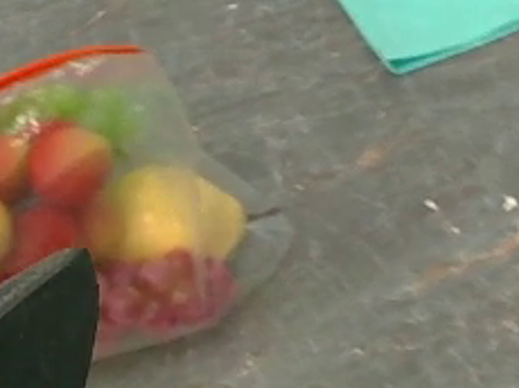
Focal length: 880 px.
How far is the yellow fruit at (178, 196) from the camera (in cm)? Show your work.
Real size ≈ 4.1 cm
Endpoints: (178, 169), (180, 248)
Size in pixels = √((180 − 178)² + (248 − 169)²) = 79 px
Depth = focal length × real size ÷ size in pixels = 880 × 4.1 ÷ 79 = 45.7 cm
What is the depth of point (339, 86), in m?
0.618
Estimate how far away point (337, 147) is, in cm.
58.1
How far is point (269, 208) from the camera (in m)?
0.549
